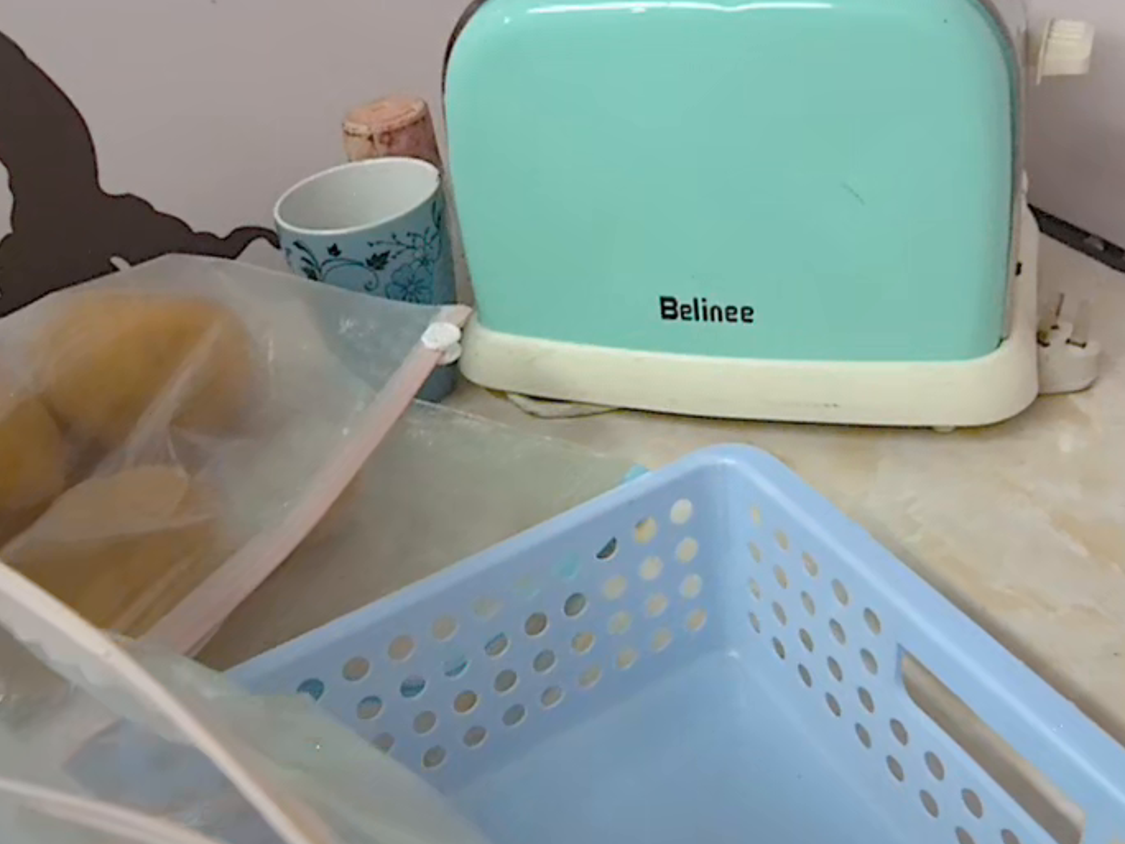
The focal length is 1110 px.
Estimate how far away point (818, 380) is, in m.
0.488
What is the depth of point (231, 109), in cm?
67.8
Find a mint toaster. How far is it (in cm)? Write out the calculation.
Location: (737, 88)
Edge pixels: (450, 151), (1020, 148)
Apparent span = sqrt((1020 - 450)^2 + (151 - 148)^2) = 570 px
Real span: about 23.9 cm
Distance from the camera = focal length * real span / apparent span = 1110 * 23.9 / 570 = 46.5 cm
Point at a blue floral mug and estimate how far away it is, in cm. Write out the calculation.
Location: (387, 231)
Edge pixels: (281, 247), (447, 226)
Apparent span = sqrt((447 - 281)^2 + (247 - 226)^2) = 167 px
Real span: about 7.6 cm
Distance from the camera = focal length * real span / apparent span = 1110 * 7.6 / 167 = 50.5 cm
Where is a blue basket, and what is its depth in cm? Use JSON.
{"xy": [826, 828], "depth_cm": 34.9}
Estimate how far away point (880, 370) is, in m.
0.479
